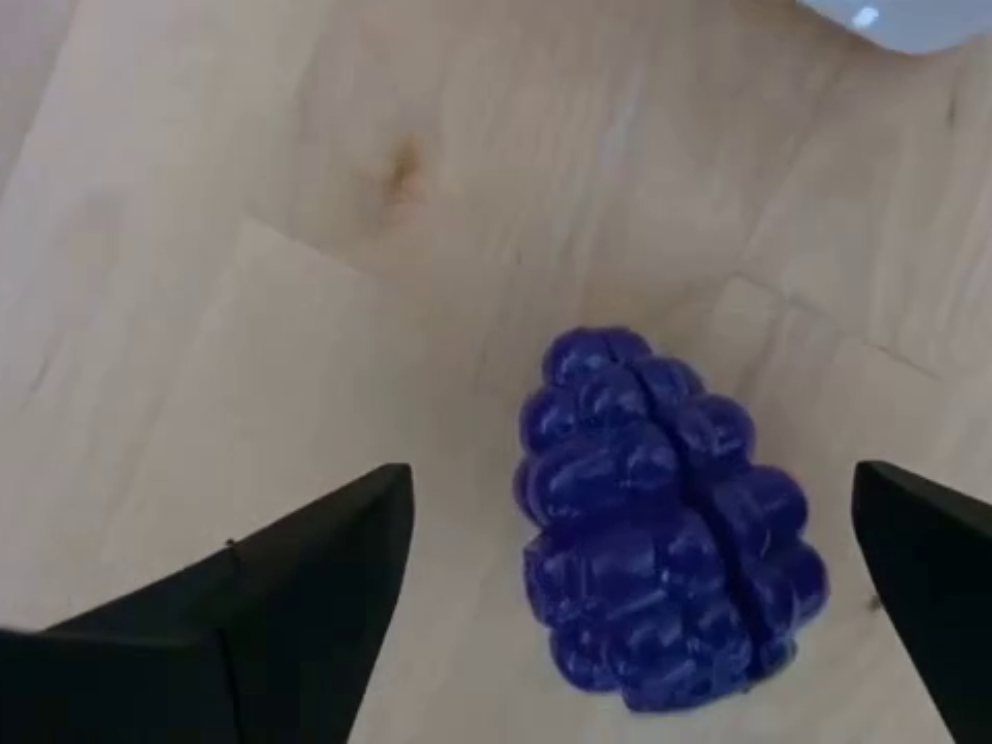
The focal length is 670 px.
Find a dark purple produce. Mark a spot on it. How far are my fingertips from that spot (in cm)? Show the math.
Where the fingertips would meet: pixel (631, 488), depth ≈ 10.9 cm
Dark purple produce: pixel (666, 519), depth ≈ 9.5 cm
Forward = object depth - fingertip depth = 9.5 - 10.9 = -1.4 cm
Right of the fingertips ≈ 0.4 cm
Down from the fingertips ≈ 0.2 cm
Straight-line distance = sqrt(forward^2 + right^2 + down^2) = sqrt((-1.4)^2 + 0.4^2 + 0.2^2) = 1.5 cm
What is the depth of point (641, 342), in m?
0.113
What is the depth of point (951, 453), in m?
0.131
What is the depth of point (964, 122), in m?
0.125
